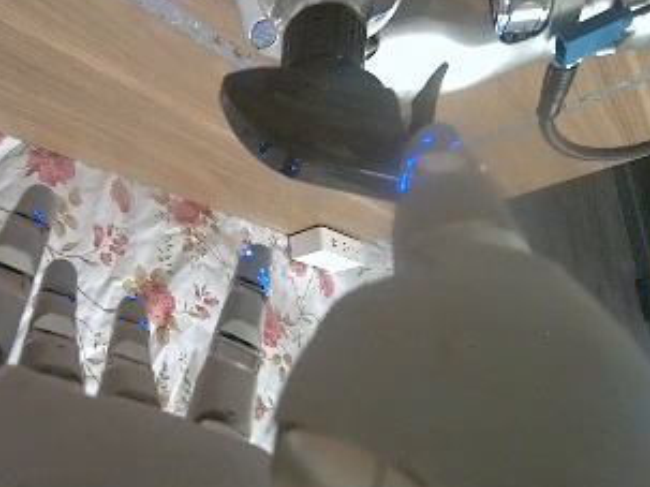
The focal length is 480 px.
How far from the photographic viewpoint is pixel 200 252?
692 millimetres

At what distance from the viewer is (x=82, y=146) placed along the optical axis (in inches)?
21.67

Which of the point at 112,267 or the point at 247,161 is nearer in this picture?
the point at 112,267

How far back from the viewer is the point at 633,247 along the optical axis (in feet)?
6.218

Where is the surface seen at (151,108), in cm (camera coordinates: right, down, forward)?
(-19.0, -13.8, 50.7)

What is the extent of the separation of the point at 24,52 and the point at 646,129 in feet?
2.387

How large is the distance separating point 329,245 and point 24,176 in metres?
0.541

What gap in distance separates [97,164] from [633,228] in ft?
5.958

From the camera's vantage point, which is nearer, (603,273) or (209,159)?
(209,159)

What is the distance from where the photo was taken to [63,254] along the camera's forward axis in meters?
0.514

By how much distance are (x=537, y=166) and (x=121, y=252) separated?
594 mm

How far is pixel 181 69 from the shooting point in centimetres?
46.4

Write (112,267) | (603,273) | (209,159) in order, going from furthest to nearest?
(603,273)
(209,159)
(112,267)

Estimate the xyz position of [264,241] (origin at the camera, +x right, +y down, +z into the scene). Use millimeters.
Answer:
(-112, -3, 863)

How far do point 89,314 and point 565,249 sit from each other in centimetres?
181.4

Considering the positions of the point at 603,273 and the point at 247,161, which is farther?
the point at 603,273

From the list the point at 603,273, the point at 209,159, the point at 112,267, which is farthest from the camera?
the point at 603,273

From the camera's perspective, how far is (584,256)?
1.949 metres

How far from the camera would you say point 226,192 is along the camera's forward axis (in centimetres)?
71.9

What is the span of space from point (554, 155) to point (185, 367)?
0.566 metres

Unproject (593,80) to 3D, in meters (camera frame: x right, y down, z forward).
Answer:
(0.262, -0.152, 0.603)

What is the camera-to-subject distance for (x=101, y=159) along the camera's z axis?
585mm

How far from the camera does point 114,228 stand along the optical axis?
0.587 m
